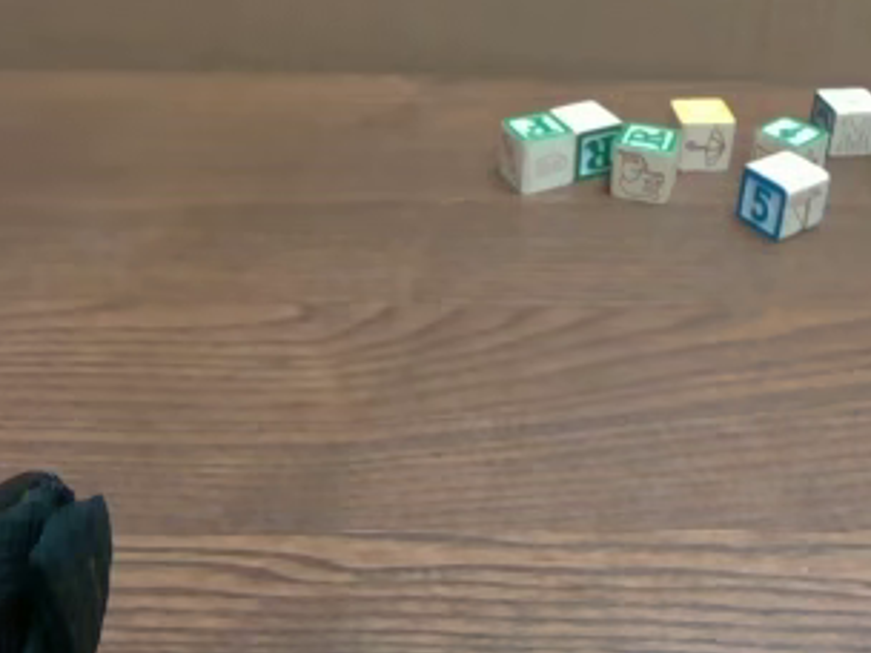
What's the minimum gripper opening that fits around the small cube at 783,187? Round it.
about 0.04 m
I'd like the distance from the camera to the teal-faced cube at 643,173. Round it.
about 0.48 m
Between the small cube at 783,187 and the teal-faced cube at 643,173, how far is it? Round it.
about 0.07 m
